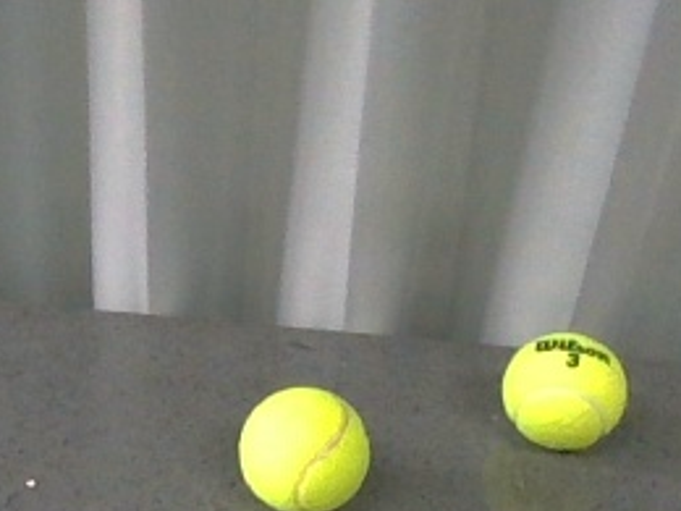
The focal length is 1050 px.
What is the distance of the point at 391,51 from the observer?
647mm

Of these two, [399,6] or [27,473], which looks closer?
[27,473]

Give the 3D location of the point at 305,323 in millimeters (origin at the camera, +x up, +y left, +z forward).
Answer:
(-48, 26, 734)

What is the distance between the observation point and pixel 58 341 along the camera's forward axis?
686 mm

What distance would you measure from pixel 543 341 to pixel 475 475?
0.093m

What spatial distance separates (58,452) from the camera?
56.5 centimetres

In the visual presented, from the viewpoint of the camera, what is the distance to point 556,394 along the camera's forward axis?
1.990 ft

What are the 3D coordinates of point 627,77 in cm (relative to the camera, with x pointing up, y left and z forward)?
(10.1, -16.4, 65.8)

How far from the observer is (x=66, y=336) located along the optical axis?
69.1 centimetres

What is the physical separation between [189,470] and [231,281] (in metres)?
0.190

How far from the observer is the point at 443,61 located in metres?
0.664

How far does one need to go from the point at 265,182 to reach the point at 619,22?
0.228m

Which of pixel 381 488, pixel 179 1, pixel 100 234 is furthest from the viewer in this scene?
pixel 100 234

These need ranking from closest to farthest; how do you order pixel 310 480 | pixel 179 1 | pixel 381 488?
1. pixel 310 480
2. pixel 381 488
3. pixel 179 1

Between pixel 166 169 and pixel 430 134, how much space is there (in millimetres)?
167

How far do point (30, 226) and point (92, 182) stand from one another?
6.3 cm

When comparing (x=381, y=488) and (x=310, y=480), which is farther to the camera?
(x=381, y=488)

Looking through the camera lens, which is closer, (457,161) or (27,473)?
(27,473)

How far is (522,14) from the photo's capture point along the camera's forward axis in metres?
0.661

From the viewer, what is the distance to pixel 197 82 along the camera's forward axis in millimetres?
660

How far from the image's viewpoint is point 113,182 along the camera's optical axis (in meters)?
0.677

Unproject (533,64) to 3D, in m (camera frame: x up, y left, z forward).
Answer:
(0.113, -0.113, 0.674)

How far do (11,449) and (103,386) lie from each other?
8.8 centimetres
